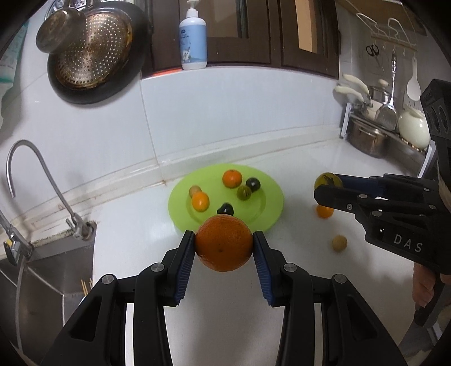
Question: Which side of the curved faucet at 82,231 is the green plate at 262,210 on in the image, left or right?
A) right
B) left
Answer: A

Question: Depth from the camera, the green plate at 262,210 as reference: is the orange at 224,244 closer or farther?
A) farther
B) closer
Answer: B

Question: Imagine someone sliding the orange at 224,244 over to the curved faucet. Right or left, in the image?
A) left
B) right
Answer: A

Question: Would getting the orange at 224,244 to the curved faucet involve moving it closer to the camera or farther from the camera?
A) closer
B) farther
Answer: B

